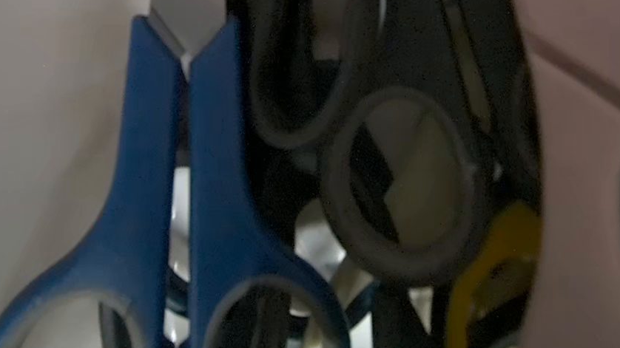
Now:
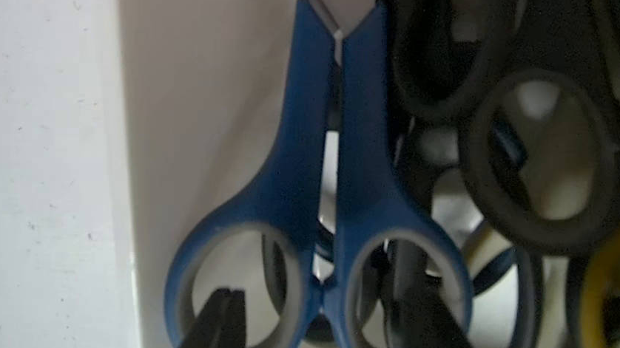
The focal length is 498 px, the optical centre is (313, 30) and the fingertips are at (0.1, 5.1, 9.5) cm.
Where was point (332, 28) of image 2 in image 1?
[177, 50]
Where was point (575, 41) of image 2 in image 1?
[434, 57]
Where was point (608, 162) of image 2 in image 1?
[467, 182]
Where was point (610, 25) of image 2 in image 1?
[466, 40]
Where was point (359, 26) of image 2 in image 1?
[208, 47]
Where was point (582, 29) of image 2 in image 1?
[440, 45]
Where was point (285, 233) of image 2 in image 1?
[127, 295]
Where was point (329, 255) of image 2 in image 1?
[184, 310]
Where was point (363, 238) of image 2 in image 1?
[222, 289]
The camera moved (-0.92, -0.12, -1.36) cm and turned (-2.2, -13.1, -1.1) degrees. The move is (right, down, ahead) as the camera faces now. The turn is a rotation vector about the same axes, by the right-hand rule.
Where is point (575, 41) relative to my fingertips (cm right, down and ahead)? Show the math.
Match in image 1: (434, 57)
Lens distortion: small
Corrected for the turn = (434, 57) rotated by (2.2, 13.1, 1.1) degrees = (563, 43)
Disparity in x = 563 − 575 = -12 px
Pixels from centre = 563 − 313 = 250 px
Depth = (focal length × move right − pixels from centre × move ahead) ÷ disparity = (498 × (-0.92) − 250 × (-1.36)) ÷ (-12) = (-458.16 − (-340)) ÷ (-12) = -118.16 ÷ (-12) = 9.8 cm
Right of the camera = (x − centre x) × depth ÷ focal length = (575 − 313) × 9.8 ÷ 498 = 5.2 cm
Down from the camera = (y − centre y) × depth ÷ focal length = (41 − 30) × 9.8 ÷ 498 = 0.2 cm
Offset = (right, down, depth) − fingertips = (5.2, 0.2, 9.8) − (0.1, 5.1, 9.5) = (5.1, -4.9, 0.3) cm
Between the fingers? no
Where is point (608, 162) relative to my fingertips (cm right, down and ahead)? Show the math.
Match in image 1: (467, 182)
Lens distortion: small
Corrected for the turn = (467, 182) rotated by (2.2, 13.1, 1.1) degrees = (598, 180)
Disparity in y = 180 − 162 = 18 px
Pixels from centre = 180 − 30 = 150 px
Depth = (focal length × move down − pixels from centre × move ahead) ÷ disparity = (498 × (-0.12) − 150 × (-1.36)) ÷ 18 = (-59.76 − (-204)) ÷ 18 = 144.24 ÷ 18 = 8.0 cm
Right of the camera = (x − centre x) × depth ÷ focal length = (608 − 313) × 8.0 ÷ 498 = 4.7 cm
Down from the camera = (y − centre y) × depth ÷ focal length = (162 − 30) × 8.0 ÷ 498 = 2.1 cm
Offset = (right, down, depth) − fingertips = (4.7, 2.1, 8.0) − (0.1, 5.1, 9.5) = (4.6, -3.0, -1.5) cm
Between the fingers? no
